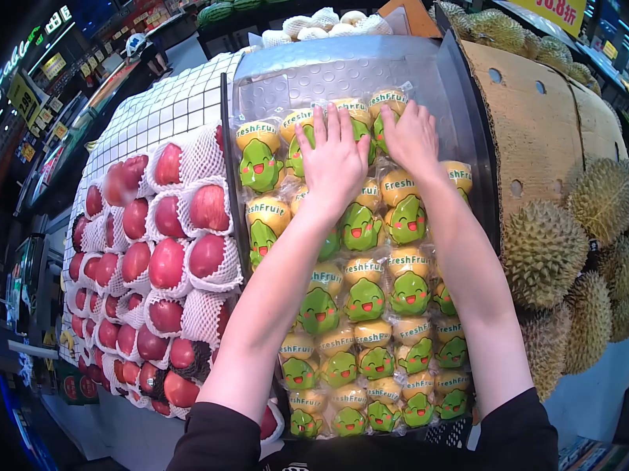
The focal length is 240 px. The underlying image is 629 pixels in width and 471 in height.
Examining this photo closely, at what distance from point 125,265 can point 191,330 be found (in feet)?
0.638

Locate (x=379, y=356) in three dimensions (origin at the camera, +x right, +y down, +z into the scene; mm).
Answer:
(111, 214, 377)

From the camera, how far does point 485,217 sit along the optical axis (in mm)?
307

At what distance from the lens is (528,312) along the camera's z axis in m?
0.294

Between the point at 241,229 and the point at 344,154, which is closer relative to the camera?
the point at 344,154

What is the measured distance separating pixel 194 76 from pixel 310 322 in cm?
59.0

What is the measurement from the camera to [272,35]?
1.624 ft

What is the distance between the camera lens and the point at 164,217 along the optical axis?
36.7cm

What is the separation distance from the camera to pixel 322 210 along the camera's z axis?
12.00 inches

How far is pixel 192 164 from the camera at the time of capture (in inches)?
13.91

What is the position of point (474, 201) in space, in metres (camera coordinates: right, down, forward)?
(0.256, -0.056, 0.326)

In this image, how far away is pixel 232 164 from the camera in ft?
1.192

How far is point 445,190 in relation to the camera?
0.860 ft

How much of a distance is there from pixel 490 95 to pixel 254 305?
22.03 inches

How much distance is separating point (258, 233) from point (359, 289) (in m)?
0.185

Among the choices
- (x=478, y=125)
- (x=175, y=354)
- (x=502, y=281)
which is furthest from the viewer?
(x=175, y=354)

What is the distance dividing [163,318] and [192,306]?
8.3 cm

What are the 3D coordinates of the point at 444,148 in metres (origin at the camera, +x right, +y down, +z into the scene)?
(0.236, -0.164, 0.379)

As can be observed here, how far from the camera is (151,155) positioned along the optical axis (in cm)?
36.9

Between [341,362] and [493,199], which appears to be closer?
[493,199]

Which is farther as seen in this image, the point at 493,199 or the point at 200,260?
the point at 200,260

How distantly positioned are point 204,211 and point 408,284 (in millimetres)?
345

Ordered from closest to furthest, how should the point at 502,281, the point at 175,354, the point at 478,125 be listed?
the point at 502,281, the point at 478,125, the point at 175,354
